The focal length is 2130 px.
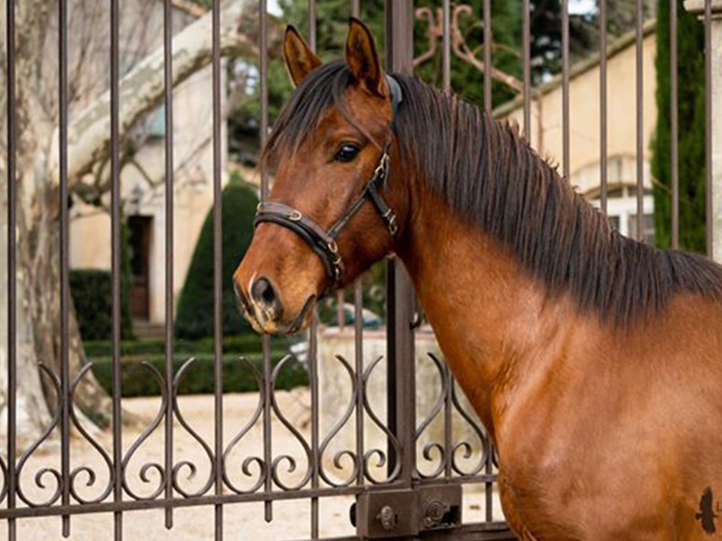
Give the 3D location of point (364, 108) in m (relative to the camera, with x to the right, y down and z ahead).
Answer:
(0.01, -0.38, 4.95)

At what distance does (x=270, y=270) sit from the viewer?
15.3 feet

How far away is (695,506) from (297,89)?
1.33m

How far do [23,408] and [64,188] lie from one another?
38.7 feet

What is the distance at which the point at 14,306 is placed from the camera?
6315mm

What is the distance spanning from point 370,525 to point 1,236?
38.4 ft

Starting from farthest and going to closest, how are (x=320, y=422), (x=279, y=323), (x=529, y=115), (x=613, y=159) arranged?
(x=613, y=159), (x=320, y=422), (x=529, y=115), (x=279, y=323)

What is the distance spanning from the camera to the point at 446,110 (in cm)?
511

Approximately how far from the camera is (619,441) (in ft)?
15.5

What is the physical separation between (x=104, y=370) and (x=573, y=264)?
2261cm

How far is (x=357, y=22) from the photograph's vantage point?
484cm

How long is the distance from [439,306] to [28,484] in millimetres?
11430

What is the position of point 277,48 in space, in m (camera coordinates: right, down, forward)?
(-0.82, -2.17, 20.80)

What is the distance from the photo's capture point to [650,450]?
4.67 m

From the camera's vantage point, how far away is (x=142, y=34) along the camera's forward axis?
25649 millimetres

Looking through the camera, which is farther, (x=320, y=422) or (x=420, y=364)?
(x=320, y=422)

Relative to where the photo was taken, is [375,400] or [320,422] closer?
[375,400]

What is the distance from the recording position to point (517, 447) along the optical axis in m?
4.82

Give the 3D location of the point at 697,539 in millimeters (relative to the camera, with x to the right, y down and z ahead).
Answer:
(745, 595, 4705)

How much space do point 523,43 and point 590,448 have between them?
3.27 metres

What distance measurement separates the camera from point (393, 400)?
7.26 meters

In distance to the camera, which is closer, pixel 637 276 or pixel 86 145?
pixel 637 276

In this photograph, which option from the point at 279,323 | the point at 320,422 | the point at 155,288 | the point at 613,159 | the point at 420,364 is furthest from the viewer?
the point at 155,288
